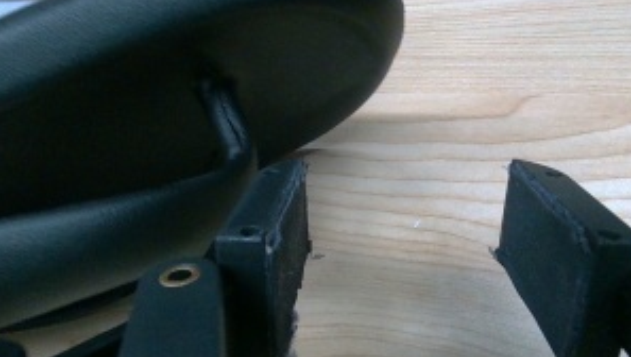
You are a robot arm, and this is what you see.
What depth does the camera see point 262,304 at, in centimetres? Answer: 7.2 cm.
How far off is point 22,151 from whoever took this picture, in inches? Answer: 4.4 in.
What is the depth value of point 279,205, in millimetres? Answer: 82 mm.
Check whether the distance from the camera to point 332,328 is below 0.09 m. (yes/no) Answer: No.
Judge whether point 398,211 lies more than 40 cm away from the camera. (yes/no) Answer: No.
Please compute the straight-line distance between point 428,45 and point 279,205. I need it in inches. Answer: 6.9 in.
